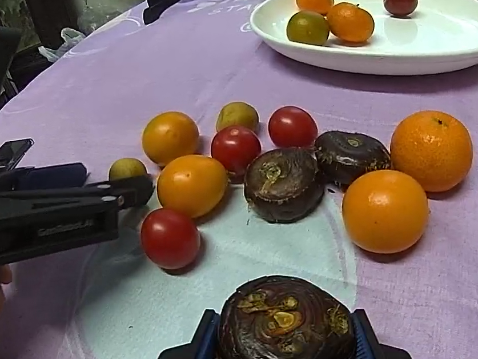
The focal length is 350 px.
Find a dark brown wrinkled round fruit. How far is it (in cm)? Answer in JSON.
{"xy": [285, 341], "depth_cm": 10.0}
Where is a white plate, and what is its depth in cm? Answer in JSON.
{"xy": [453, 32], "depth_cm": 29.1}
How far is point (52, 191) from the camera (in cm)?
13.9
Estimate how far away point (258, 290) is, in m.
0.113
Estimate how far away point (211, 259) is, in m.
0.176
